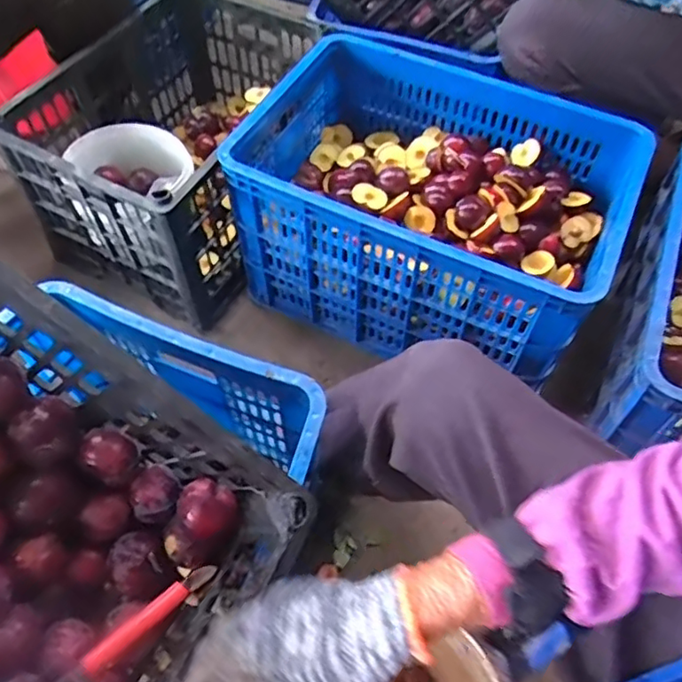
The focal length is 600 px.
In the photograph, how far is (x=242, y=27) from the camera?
43.91 inches

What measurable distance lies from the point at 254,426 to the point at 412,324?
28.9cm

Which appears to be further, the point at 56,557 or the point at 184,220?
the point at 184,220

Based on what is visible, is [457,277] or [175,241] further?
[175,241]

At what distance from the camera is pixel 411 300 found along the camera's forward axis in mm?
851

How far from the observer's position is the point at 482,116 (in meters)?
0.973

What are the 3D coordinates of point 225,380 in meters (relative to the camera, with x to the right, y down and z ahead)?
(-0.130, 0.045, 0.680)

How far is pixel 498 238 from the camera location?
2.787ft

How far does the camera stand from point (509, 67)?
0.984 m

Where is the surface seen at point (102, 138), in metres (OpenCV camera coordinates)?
(-0.426, -0.361, 1.085)

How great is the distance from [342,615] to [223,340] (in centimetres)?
70.9

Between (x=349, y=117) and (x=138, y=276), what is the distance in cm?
47.7

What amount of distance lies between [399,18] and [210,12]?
35.0 centimetres

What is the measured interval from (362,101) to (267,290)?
0.379 m

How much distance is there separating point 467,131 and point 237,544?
2.543 ft

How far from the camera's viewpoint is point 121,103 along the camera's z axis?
1102 millimetres

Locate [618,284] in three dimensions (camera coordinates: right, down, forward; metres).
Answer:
(0.501, -0.102, 1.066)

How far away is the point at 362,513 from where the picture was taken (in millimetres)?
838

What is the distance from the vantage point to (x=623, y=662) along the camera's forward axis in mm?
424

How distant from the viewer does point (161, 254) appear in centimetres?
90.3

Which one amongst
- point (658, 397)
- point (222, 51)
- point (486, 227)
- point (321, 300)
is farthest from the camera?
point (222, 51)

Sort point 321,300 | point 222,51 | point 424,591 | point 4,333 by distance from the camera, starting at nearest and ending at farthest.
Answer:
point 424,591 → point 4,333 → point 321,300 → point 222,51

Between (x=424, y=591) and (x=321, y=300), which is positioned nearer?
(x=424, y=591)
